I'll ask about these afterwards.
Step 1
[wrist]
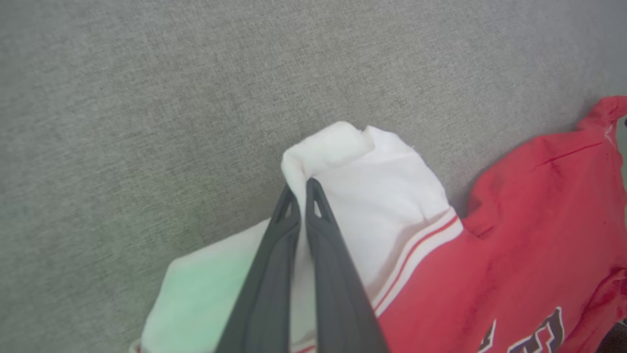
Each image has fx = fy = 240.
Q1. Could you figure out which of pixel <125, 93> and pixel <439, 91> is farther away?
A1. pixel <439, 91>

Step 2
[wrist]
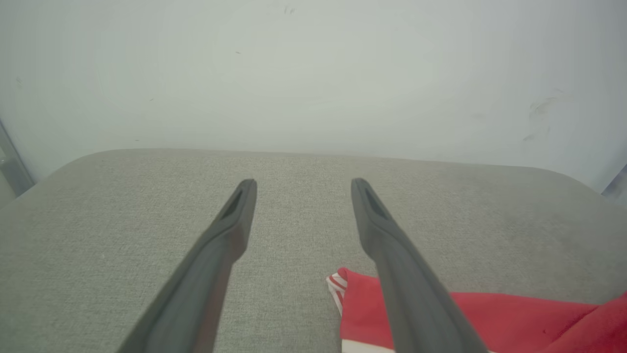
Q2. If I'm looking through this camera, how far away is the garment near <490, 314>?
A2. 22.1 centimetres

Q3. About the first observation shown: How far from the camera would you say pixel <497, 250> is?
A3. 16.7 centimetres

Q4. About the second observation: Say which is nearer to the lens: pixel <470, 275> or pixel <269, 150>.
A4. pixel <470, 275>

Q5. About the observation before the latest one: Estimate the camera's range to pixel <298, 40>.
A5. 14.4 centimetres

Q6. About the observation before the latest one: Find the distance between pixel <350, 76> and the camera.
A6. 14.9 centimetres

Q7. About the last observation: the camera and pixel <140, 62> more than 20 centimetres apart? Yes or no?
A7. yes

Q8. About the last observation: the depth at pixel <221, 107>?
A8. 60.0 centimetres

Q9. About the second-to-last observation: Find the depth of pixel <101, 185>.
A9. 11.1 centimetres

